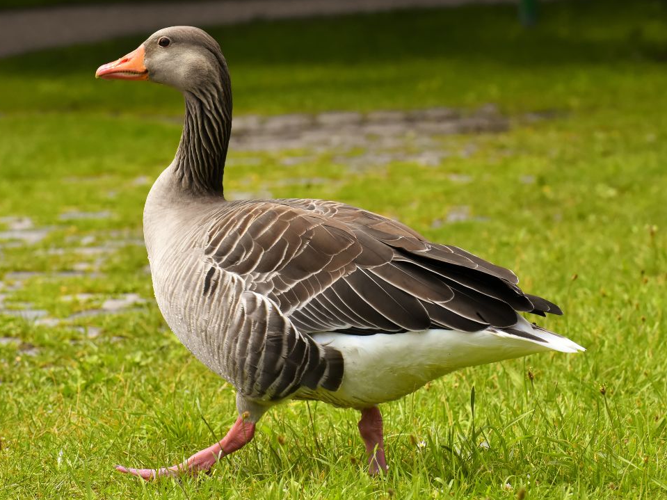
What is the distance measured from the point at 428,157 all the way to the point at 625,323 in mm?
14021

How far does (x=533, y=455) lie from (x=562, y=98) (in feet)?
84.4

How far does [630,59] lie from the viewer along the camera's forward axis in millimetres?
39854

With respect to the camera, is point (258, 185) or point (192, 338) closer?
point (192, 338)

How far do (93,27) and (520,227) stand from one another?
38.5m

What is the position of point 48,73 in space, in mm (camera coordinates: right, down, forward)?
(-6201, -3842, 42981)

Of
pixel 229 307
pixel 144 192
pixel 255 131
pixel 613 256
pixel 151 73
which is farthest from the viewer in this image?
pixel 255 131

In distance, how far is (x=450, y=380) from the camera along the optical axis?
960cm

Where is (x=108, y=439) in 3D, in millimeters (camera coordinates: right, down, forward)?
(-936, 789, 8213)

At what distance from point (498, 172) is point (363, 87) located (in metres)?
15.5

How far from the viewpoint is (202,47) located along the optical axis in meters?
8.63

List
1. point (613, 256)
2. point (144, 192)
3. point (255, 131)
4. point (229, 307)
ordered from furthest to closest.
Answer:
point (255, 131)
point (144, 192)
point (613, 256)
point (229, 307)

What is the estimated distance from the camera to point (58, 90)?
39.0 metres

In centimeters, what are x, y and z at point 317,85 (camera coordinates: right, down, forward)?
(-30, -312, 3765)

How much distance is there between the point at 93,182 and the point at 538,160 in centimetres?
509

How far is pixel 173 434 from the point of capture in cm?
829

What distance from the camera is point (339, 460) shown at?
7435 mm

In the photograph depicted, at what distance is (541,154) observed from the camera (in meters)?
23.6

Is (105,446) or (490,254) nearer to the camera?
(105,446)

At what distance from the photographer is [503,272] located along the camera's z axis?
23.1 ft

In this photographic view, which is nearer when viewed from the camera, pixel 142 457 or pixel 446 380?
pixel 142 457

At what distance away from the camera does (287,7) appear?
57.0 meters

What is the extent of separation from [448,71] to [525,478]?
32.5 metres
